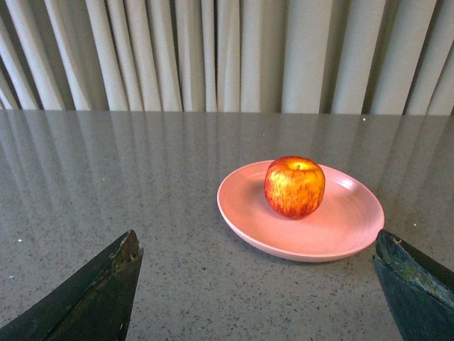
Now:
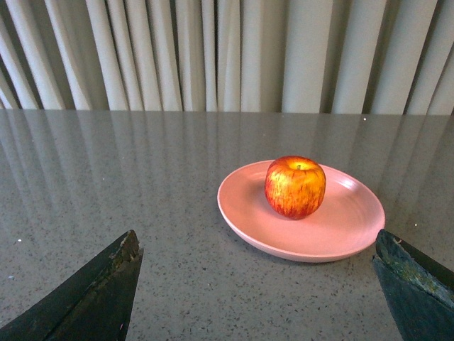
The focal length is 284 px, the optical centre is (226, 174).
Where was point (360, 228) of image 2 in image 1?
[359, 228]
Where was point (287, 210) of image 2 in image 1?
[287, 210]
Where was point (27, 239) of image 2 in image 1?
[27, 239]
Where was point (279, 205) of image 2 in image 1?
[278, 205]
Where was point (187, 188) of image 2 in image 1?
[187, 188]
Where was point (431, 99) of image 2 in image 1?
[431, 99]
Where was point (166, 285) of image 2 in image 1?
[166, 285]
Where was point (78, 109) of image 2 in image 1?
[78, 109]
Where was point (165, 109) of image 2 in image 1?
[165, 110]
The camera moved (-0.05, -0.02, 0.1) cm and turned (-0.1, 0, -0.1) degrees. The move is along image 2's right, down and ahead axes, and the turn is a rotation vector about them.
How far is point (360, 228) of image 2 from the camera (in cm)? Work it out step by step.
In image 1: (359, 228)
Lens distortion: small
With the camera's turn undone = (359, 228) rotated by (0.1, 0, 0.1) degrees = (359, 228)
Shift in x = 359 - 360 = -1 px, too small to triangulate
Depth ~ 31.8 cm
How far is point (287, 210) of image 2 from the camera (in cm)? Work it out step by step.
In image 1: (287, 210)
Lens distortion: small
With the camera's turn undone = (287, 210) rotated by (0.1, 0, 0.1) degrees = (287, 210)
Shift in x = 287 - 287 = 0 px, too small to triangulate
Depth ~ 32.4 cm
